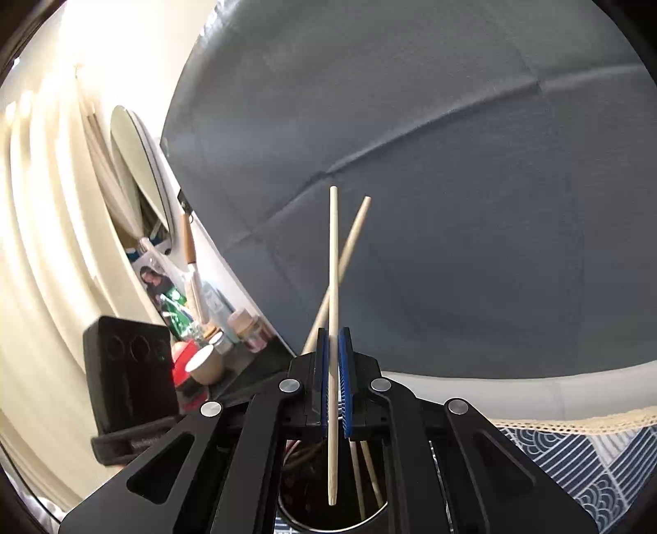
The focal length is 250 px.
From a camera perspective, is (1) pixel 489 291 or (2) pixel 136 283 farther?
(2) pixel 136 283

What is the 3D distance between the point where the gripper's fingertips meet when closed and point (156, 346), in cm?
15.2

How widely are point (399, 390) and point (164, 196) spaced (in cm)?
68.9

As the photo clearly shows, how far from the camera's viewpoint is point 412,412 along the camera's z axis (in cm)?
6.4

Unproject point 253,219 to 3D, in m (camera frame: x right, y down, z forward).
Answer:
(-0.113, -0.081, 0.365)

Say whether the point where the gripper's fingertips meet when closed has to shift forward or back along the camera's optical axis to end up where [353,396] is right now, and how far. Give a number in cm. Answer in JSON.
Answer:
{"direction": "back", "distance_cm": 5.2}

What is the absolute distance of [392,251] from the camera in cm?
24.9

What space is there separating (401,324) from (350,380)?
0.781ft

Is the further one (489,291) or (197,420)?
(489,291)

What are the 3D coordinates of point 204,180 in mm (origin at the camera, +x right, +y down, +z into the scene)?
(-221, -167, 393)

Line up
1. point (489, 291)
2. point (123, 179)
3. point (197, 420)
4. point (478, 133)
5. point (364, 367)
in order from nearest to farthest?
point (197, 420) < point (364, 367) < point (478, 133) < point (489, 291) < point (123, 179)

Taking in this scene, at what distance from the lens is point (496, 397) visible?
0.252 meters

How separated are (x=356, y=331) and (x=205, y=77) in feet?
1.456

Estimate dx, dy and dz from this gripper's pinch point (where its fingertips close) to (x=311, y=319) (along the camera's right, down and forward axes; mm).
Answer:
(-29, 44, 305)

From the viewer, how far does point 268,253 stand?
0.395 meters

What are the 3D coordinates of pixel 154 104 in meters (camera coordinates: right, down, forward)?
(-0.379, -0.370, 0.360)

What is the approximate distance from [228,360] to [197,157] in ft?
1.649

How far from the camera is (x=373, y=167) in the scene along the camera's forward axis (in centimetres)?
20.7

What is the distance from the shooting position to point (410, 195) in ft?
0.663

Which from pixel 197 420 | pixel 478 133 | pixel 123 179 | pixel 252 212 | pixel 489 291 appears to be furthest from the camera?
pixel 123 179

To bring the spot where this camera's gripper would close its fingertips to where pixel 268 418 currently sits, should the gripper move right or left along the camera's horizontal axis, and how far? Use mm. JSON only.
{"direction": "left", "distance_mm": 18}

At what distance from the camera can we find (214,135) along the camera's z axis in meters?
0.306

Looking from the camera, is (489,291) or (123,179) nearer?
(489,291)

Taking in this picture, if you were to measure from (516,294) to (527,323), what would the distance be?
0.041m

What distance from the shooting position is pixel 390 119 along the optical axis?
171mm

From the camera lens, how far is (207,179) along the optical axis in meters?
0.383

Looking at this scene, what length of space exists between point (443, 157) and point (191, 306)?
53.8 centimetres
